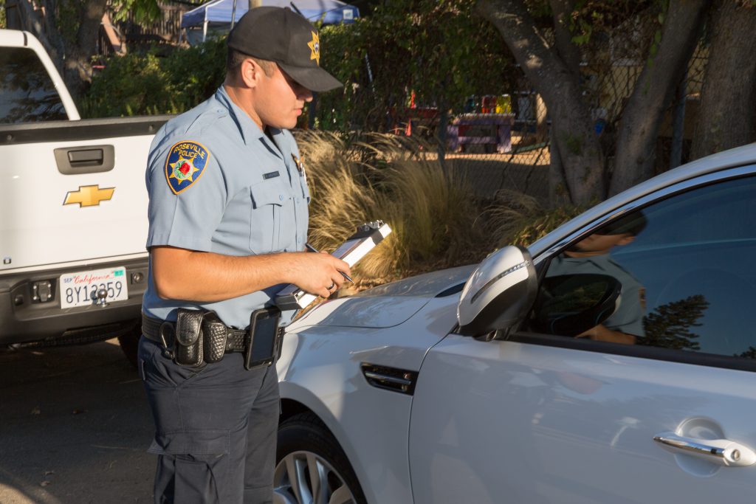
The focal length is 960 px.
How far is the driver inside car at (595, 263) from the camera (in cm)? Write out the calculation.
Edge pixels: (631, 213), (631, 344)
True size ≈ 34.8 cm
Apparent size = 344 - 213 = 131 px
Distance = focal length * true size / apparent size = 960 * 34.8 / 131 = 255.0 cm
